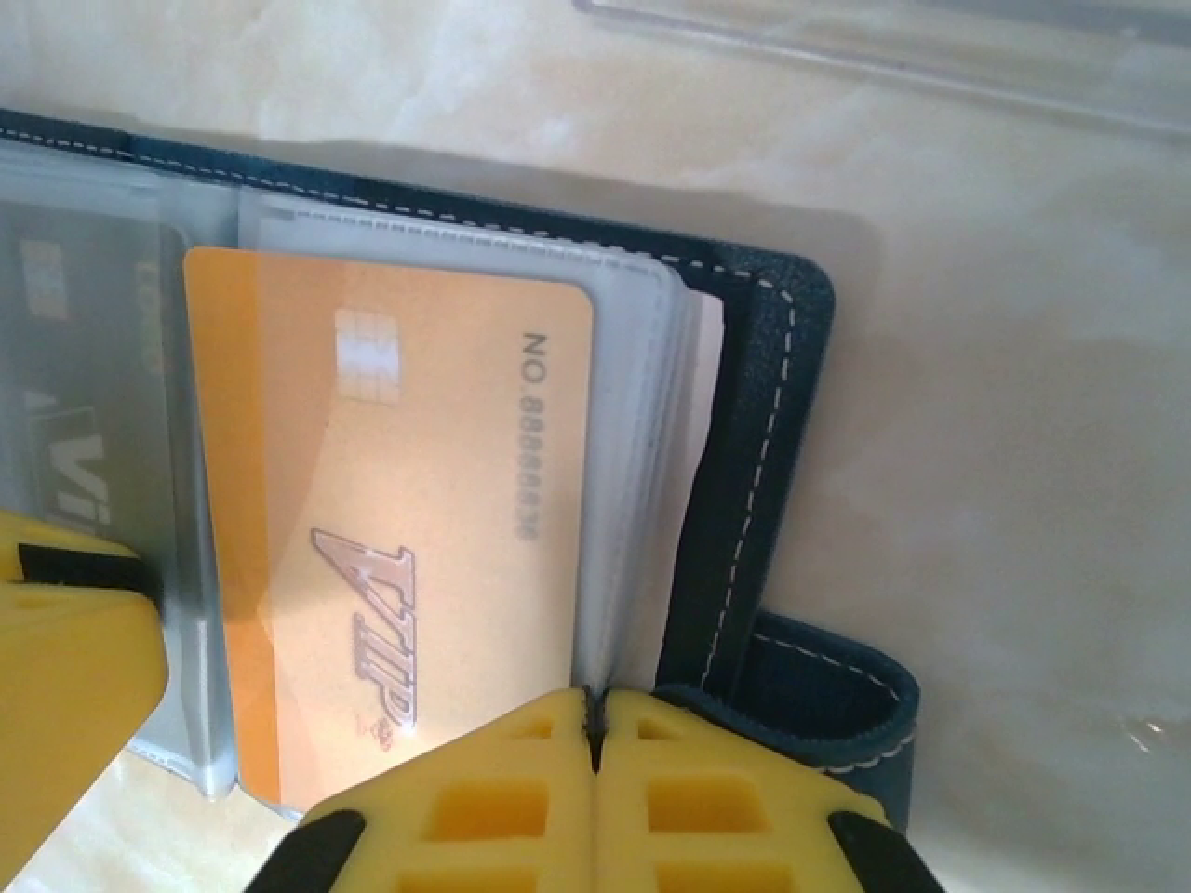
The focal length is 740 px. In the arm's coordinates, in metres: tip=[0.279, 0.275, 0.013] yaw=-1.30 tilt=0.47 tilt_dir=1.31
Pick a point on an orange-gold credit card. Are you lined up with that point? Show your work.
Orange-gold credit card: pixel (410, 521)
Going straight down, the gripper lands at: (615, 711)
Gap right in the image ≈ -0.024 m
Gap up in the image ≈ 0.026 m
Image right, in the arm's axes = (cos(yaw), sin(yaw)) = (cos(-1.30), sin(-1.30)) = (0.267, -0.964)
Image up, in the arm's axes = (-sin(yaw), cos(yaw)) = (0.964, 0.267)
Move = gap right × image right + gap up × image up = -0.024 × (0.267, -0.964) + 0.026 × (0.964, 0.267) = (0.019, 0.030) m
Goal = tip + move = (0.279, 0.275) + (0.019, 0.030) = (0.298, 0.305) m
Distance to move = √(0.019² + 0.030²) = 0.036 m
Lined up (within 0.02 m)? 0.036 ≥ 0.02, so no
